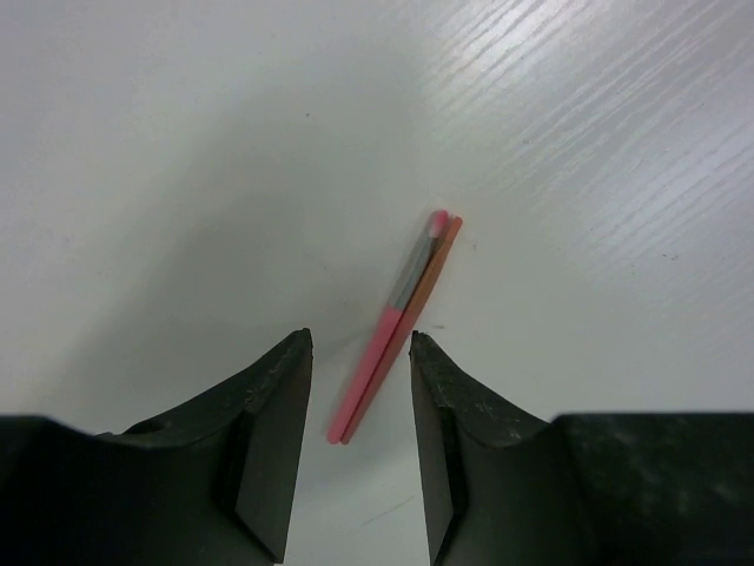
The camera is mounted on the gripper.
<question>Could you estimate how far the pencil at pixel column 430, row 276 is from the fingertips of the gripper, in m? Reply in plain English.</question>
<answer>The gap is 0.037 m.</answer>
